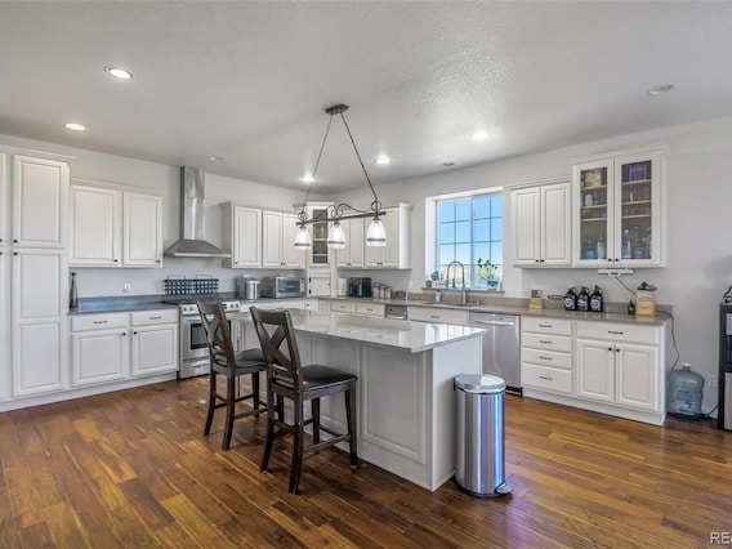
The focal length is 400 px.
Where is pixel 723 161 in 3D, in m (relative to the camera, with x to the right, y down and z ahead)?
(3.21, -1.01, 3.45)

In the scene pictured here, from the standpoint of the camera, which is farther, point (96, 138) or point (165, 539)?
point (96, 138)

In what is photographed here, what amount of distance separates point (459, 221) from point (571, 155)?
1.68 meters

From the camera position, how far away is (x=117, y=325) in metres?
4.49

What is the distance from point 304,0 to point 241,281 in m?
4.58

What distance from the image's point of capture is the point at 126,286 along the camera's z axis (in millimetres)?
5095

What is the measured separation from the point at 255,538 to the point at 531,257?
377cm

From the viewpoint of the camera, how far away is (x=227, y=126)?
12.7ft

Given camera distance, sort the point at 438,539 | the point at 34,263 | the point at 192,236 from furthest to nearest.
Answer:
the point at 192,236
the point at 34,263
the point at 438,539

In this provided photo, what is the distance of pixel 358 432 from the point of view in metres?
2.85

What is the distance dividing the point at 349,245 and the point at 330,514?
4.60m

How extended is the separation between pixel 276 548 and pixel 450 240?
4.47 m

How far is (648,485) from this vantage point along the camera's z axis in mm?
2403

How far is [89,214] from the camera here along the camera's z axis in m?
4.58

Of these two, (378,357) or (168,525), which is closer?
(168,525)

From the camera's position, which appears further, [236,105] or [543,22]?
[236,105]

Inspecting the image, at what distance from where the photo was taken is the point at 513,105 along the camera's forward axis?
127 inches

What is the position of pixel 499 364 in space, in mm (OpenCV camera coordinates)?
(1460, 976, 4301)

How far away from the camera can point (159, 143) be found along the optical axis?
4.42 m

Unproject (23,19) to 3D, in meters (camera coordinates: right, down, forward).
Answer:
(-1.87, -1.39, 2.26)

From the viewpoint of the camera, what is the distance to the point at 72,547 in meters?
2.01

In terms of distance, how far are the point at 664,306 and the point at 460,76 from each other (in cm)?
295

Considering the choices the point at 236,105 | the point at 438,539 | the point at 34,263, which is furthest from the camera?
the point at 34,263
